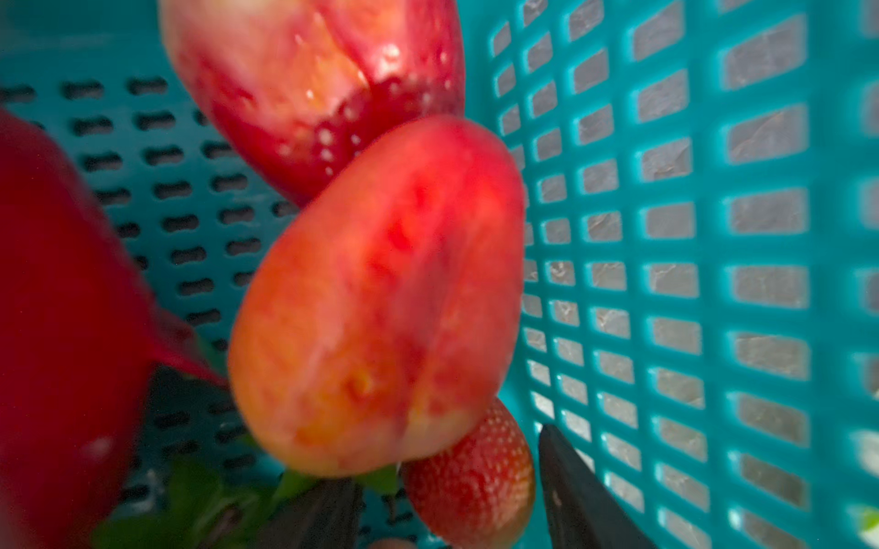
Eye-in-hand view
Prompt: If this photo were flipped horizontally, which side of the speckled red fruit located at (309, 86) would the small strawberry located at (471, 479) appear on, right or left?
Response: left

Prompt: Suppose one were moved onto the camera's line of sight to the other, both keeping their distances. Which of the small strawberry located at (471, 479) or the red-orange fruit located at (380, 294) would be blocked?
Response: the small strawberry

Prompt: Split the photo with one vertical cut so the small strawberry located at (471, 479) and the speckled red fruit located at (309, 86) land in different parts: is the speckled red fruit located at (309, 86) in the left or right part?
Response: left

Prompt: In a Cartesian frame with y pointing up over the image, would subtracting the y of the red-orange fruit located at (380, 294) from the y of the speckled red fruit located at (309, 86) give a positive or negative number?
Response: positive

